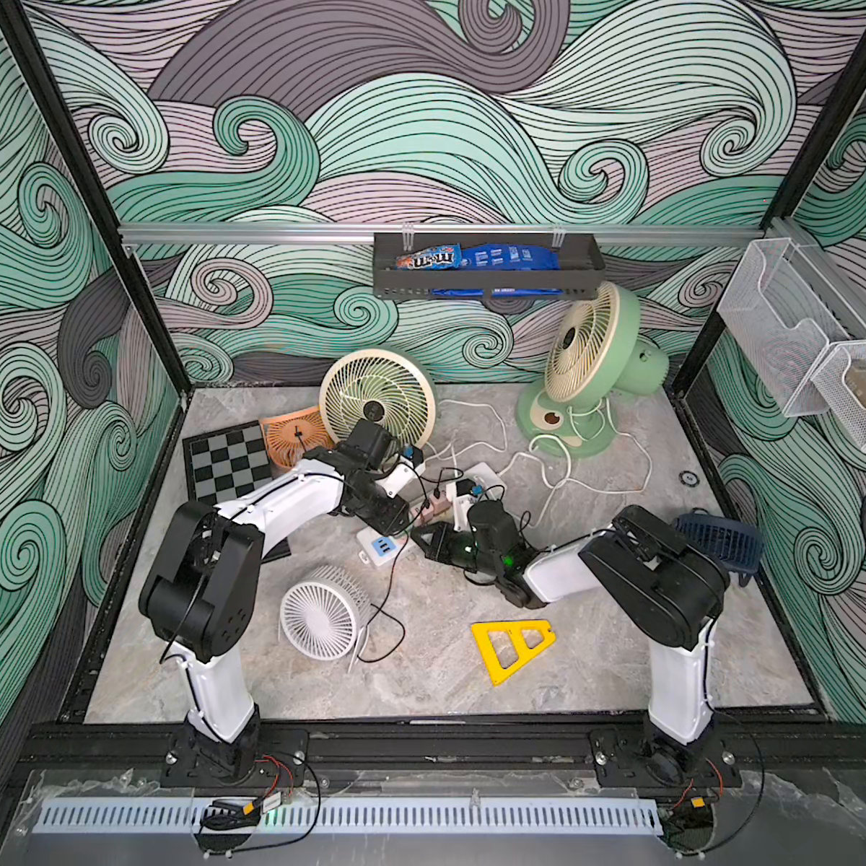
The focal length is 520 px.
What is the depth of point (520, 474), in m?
1.07
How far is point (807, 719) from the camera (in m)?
0.81
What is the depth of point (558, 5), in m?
0.73
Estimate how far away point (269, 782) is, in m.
0.73
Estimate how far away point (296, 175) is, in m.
0.91
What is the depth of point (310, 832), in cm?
68.8
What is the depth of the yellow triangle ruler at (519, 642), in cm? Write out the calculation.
Endpoints: (481, 655), (557, 630)
Physical span ≈ 13.2 cm
Apparent span = √((557 − 481)² + (655 − 630)²) = 80 px
Depth = focal length × physical span / apparent span = 520 × 13.2 / 80 = 85.8 cm
